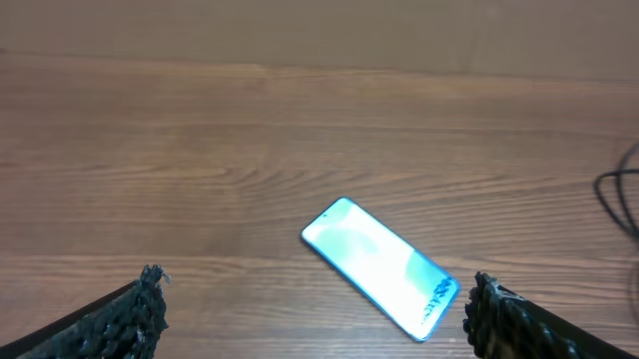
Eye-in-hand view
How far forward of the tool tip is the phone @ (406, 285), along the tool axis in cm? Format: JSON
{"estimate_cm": 16.8}

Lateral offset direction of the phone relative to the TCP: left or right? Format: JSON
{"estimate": "right"}

